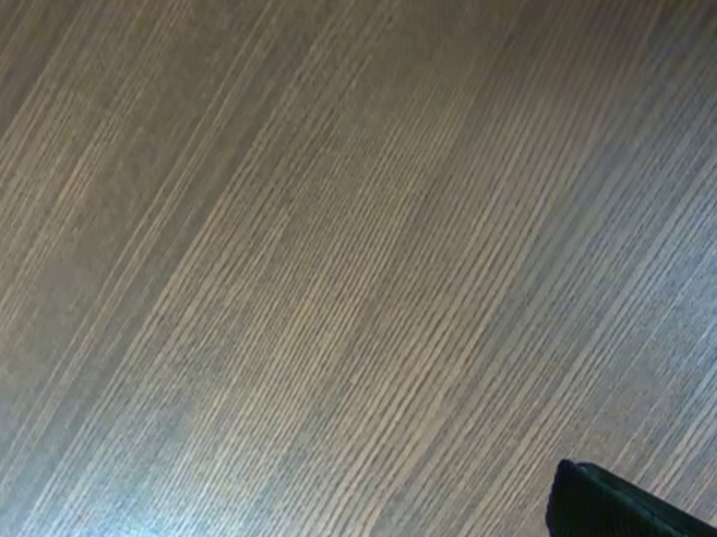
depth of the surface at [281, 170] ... 28.3 cm
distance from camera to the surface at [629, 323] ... 27.1 cm
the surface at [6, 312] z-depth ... 28.6 cm
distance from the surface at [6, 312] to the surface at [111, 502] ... 11.0 cm
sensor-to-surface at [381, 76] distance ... 28.4 cm
